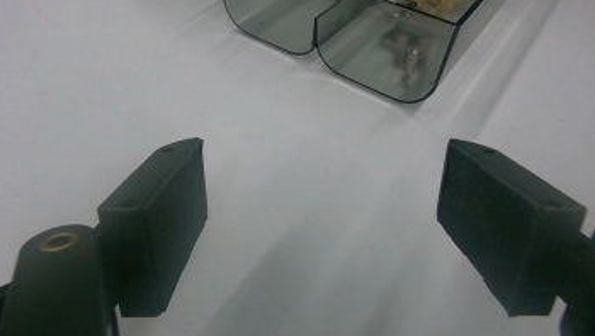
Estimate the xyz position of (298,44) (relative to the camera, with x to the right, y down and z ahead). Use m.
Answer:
(0.001, -0.062, 0.186)

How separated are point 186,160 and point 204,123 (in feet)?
0.254

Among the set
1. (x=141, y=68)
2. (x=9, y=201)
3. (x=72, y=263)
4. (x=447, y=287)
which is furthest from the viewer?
(x=141, y=68)

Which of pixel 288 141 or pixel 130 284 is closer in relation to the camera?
pixel 130 284

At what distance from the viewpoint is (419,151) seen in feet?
0.501

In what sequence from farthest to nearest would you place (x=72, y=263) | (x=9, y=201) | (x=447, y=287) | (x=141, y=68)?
1. (x=141, y=68)
2. (x=9, y=201)
3. (x=447, y=287)
4. (x=72, y=263)

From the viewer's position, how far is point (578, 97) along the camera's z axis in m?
0.174

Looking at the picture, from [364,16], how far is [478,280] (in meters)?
0.108

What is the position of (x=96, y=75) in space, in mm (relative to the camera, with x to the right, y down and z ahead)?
(-101, -47, 184)

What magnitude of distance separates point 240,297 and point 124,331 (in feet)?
0.114

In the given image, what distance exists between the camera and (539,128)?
16.1 cm

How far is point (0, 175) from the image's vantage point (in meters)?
0.144

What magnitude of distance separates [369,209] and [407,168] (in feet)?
0.085

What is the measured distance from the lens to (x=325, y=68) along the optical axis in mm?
187

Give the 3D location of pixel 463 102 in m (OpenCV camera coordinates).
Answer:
(0.078, -0.031, 0.172)

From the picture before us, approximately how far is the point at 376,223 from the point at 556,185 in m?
0.074

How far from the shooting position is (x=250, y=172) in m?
0.146

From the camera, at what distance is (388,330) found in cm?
10.8

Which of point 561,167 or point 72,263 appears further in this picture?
point 561,167

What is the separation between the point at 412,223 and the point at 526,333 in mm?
46

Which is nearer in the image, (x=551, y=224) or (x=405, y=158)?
(x=551, y=224)

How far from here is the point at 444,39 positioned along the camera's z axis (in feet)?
0.446

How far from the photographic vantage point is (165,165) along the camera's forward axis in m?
0.086
